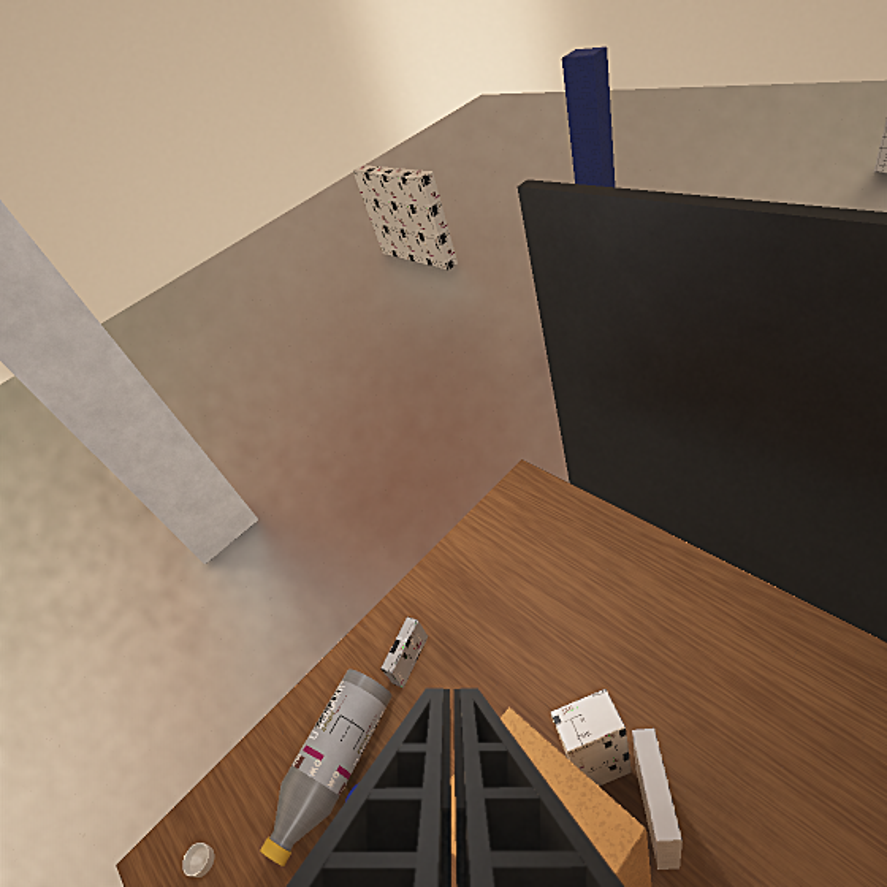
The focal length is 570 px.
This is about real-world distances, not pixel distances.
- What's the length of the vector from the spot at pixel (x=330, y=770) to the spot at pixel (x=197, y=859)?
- about 19 centimeters
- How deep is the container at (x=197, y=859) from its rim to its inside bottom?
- about 1 centimeter
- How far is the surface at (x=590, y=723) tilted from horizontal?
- about 0°
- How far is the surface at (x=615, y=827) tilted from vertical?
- about 90°
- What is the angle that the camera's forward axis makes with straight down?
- about 47°
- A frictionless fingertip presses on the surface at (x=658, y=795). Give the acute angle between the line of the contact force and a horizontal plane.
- about 90°
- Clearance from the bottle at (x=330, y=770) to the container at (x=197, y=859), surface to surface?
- about 8 centimeters
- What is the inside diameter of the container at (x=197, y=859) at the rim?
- about 3 centimeters
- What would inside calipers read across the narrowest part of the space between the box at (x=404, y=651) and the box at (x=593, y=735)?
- about 21 centimeters
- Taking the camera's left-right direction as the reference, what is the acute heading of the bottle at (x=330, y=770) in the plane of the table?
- about 62°
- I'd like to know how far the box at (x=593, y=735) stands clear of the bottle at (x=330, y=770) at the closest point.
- about 21 centimeters
